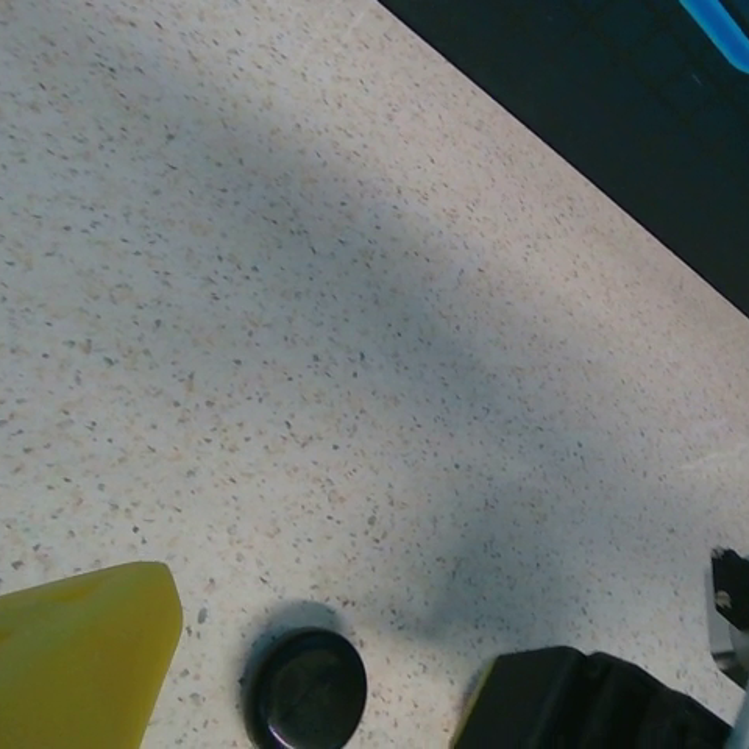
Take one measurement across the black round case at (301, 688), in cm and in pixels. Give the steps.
True size: about 4.6 cm
Opposite edges: (250, 688), (365, 688)
Size in pixels = 365 - 250 = 115 px
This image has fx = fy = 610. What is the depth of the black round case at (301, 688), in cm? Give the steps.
Distance from the camera = focal length * true size / size in pixels = 610 * 4.6 / 115 = 24.4 cm
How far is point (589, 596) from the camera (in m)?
0.37
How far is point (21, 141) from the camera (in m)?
0.24
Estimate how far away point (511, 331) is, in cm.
40.2
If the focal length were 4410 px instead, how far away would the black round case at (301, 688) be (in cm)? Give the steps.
Distance from the camera = focal length * true size / size in pixels = 4410 * 4.6 / 115 = 176.4 cm
